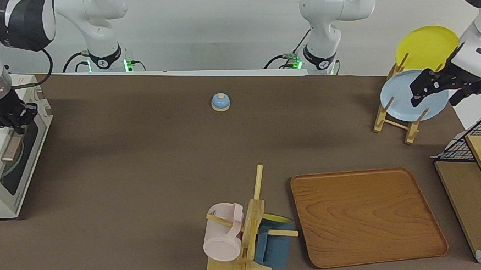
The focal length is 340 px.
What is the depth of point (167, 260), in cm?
85.7
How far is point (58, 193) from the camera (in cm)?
95.6
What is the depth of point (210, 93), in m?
1.195
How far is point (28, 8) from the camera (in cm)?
59.8
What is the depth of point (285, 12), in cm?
174.9
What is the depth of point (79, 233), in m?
0.892
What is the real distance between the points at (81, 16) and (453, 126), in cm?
129.1
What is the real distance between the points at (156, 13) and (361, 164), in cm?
124.6
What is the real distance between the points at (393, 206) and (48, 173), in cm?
99.7
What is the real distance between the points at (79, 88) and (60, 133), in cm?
20.2
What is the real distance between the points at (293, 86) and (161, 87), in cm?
47.7
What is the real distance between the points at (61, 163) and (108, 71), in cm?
41.9
